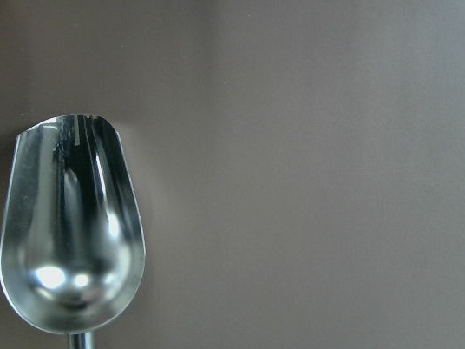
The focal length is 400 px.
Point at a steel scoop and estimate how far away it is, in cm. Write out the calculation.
Location: (72, 227)
Edges: (2, 225), (143, 237)
Apparent size = √((143 - 2)² + (237 - 225)²) = 142 px
Real size ≈ 9.6 cm
Depth = focal length · real size / apparent size = 400 · 9.6 / 142 = 27.0 cm
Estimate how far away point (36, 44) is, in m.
0.289
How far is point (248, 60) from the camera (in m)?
0.300
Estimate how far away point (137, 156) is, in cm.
30.4
